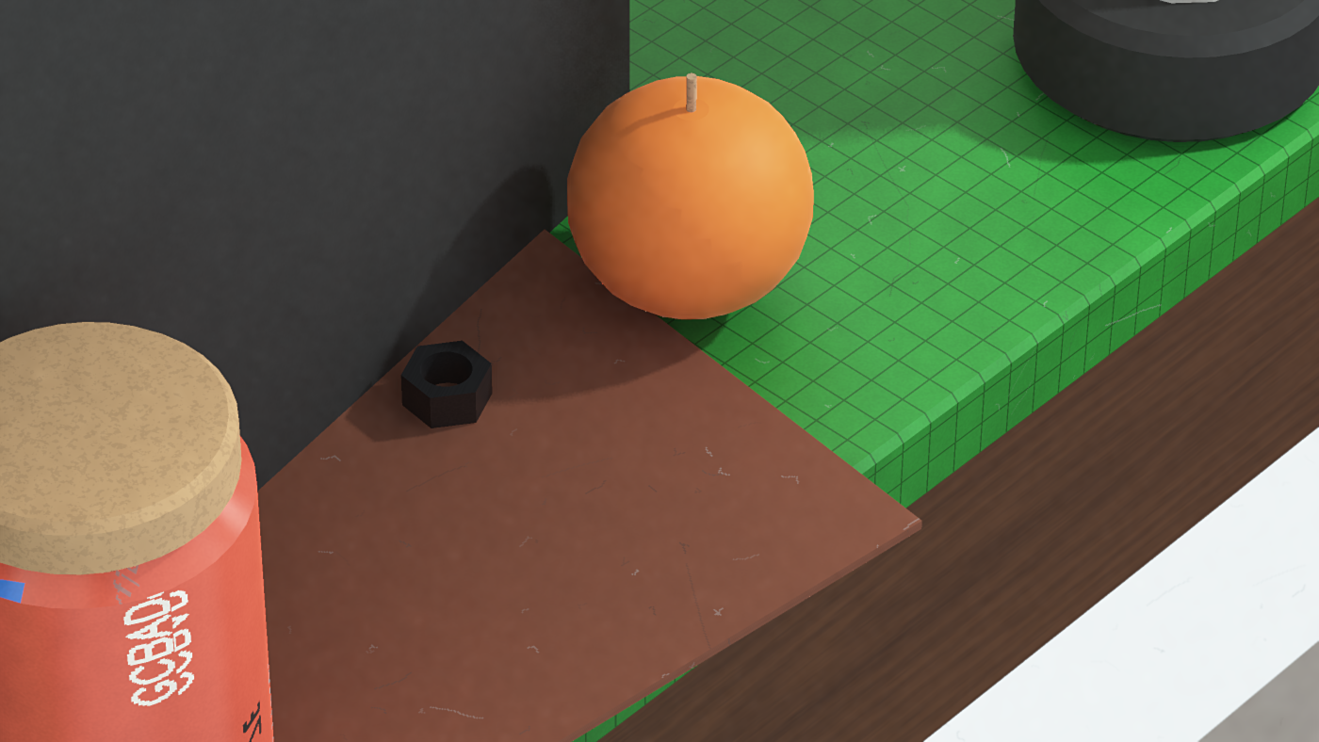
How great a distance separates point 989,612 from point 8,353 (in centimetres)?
133.1

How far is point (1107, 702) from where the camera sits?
0.51 m

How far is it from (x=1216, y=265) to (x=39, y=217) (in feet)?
1.18

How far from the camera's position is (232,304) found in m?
1.14

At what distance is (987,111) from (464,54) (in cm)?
17.4

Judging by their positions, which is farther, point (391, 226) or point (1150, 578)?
point (391, 226)

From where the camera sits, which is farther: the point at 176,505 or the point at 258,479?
the point at 258,479

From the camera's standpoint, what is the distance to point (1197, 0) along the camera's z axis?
1277 millimetres

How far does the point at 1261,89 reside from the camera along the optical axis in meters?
1.28

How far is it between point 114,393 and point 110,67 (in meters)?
0.07

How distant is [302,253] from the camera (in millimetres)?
1160

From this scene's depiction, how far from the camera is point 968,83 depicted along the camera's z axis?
1.31 m

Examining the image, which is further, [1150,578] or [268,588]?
[268,588]

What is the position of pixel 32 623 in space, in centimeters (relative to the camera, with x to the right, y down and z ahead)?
(-12.9, 5.2, 101.9)

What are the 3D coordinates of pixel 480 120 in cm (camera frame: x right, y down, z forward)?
(-4.3, -6.1, 120.8)

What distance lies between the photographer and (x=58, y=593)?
3.329 feet

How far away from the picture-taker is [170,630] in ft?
3.37
